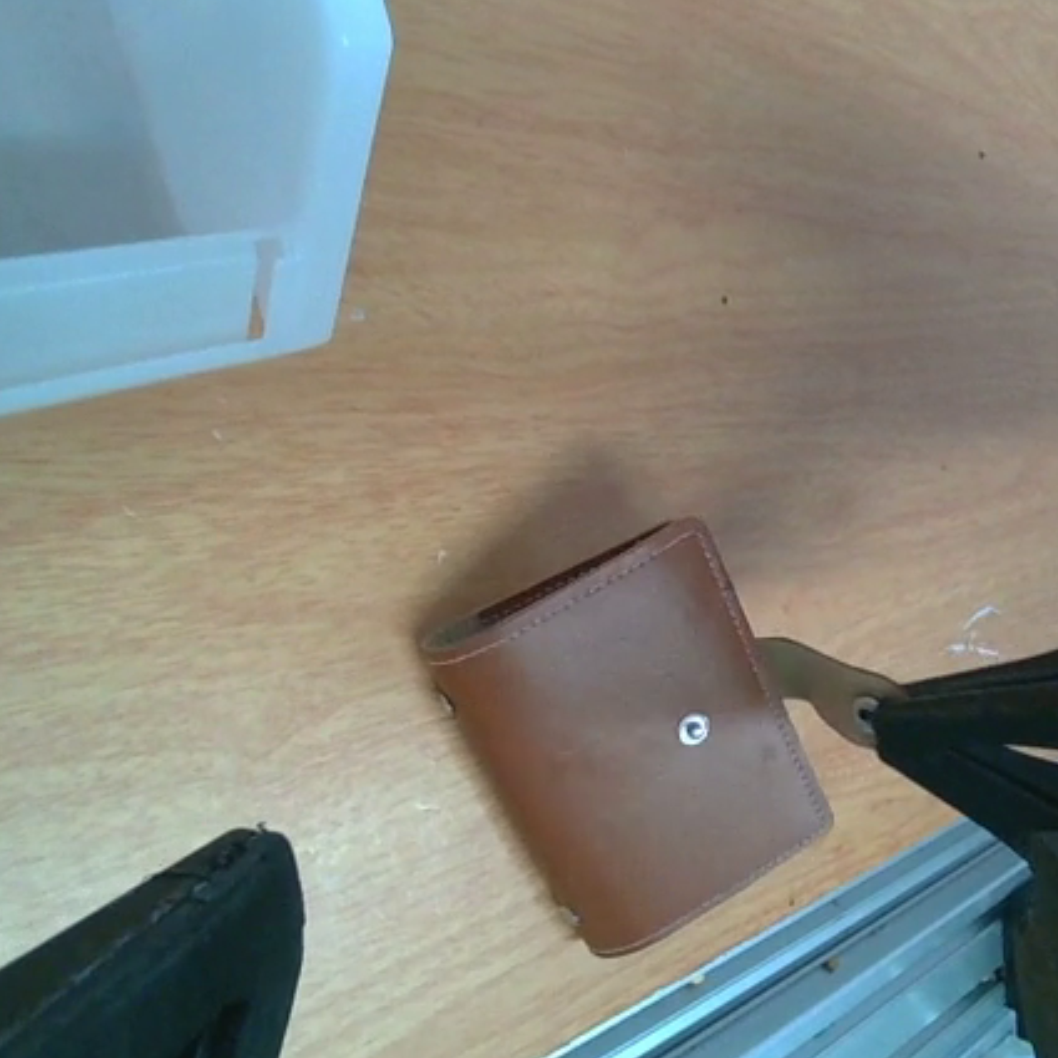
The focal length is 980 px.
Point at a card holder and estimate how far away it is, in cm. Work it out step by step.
Pixel: (623, 720)
Endpoints: (504, 806), (770, 680)
Size in pixels = √((770 − 504)² + (806 − 680)²) = 294 px
Physical size ≈ 7.5 cm
Depth = focal length × physical size / size in pixels = 980 × 7.5 / 294 = 25.0 cm
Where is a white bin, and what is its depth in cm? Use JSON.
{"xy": [120, 138], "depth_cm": 19.1}
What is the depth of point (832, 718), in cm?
24.5
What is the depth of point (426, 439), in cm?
24.0
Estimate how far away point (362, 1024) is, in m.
0.231
